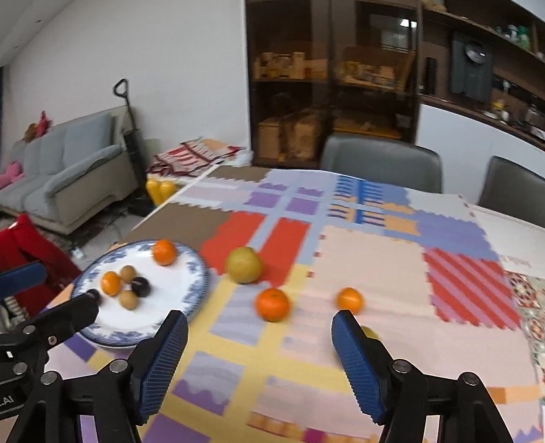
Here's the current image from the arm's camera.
[request] What depth does the camera see point (155, 192) at? No need to be exact. Tell me briefly.
[reply] The depth is 130 centimeters.
[request] Which one's nearer, point (235, 203) or point (106, 360)? Tell me briefly.
[reply] Point (106, 360) is closer.
[request] What distance separates point (227, 146) from the camera? No need to be exact. Tell me briefly.
[reply] The camera is 163 centimeters from point (227, 146).
[request] What distance separates point (306, 346) from the camera? No need to be exact. Tell me briefly.
[reply] It's about 27 centimeters away.
[request] Check whether the distance from the camera to point (109, 326) exceeds 40 centimeters.
[reply] no
[request] If I'm looking through this camera, how far away is point (143, 208)? No need to be exact. Tell me briefly.
[reply] Estimated at 190 centimeters.
[request] How far apart are point (235, 203) and point (155, 192) in real space, point to point? No need to be exact. Tell me briefly.
[reply] Roughly 93 centimeters.
